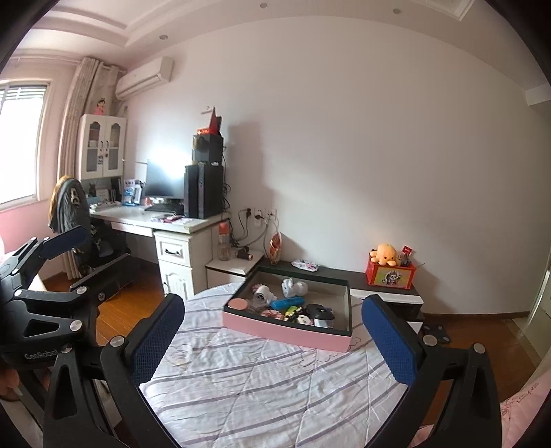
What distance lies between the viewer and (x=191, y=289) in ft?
4.232

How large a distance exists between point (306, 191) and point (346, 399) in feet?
4.456

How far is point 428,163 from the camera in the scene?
1.170 m

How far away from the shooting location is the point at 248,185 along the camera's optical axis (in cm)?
158.2

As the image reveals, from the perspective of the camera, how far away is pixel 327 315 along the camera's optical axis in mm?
396

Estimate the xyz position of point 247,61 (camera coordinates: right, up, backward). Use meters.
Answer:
(-0.198, 1.468, -1.328)

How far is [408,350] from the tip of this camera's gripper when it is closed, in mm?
86

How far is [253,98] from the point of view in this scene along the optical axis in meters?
1.407

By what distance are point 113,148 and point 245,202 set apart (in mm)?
1725

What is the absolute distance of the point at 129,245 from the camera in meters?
2.182

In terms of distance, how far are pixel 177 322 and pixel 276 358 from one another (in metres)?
0.331

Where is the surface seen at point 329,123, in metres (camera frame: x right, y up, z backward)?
(0.409, 0.800, -1.317)

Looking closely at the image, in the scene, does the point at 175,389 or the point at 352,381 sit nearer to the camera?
the point at 175,389

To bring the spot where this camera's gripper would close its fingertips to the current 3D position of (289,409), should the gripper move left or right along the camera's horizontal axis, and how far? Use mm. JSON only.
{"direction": "right", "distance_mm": 27}

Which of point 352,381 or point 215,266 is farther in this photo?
point 215,266

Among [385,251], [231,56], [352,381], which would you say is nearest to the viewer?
[352,381]

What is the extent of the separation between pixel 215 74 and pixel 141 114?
3.241 feet

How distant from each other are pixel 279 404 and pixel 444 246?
5.514 feet

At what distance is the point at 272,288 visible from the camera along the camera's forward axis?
2.044 ft

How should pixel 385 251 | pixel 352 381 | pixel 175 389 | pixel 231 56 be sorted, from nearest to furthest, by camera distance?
1. pixel 175 389
2. pixel 352 381
3. pixel 385 251
4. pixel 231 56

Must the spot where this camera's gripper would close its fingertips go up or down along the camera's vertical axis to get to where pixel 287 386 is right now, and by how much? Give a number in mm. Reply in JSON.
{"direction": "down", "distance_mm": 223}

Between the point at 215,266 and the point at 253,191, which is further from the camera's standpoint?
the point at 253,191

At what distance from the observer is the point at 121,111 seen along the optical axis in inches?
70.04

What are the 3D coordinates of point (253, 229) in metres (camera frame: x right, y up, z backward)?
(-0.133, 0.049, -1.634)

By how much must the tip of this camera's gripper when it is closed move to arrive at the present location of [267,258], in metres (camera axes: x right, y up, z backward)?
(-0.031, -0.134, -1.502)

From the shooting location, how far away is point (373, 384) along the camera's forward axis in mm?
284

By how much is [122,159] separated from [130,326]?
1.829 m
